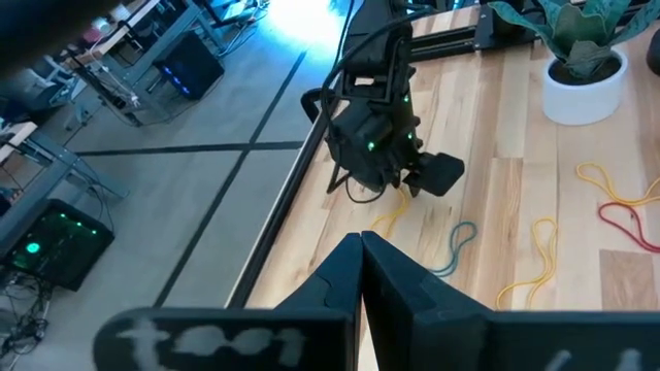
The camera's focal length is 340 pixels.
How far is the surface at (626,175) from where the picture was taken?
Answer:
Approximately 0.4 m
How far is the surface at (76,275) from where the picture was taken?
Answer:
Approximately 2.3 m
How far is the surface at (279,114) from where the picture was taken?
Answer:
Approximately 2.6 m
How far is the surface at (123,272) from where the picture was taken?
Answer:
Approximately 2.2 m
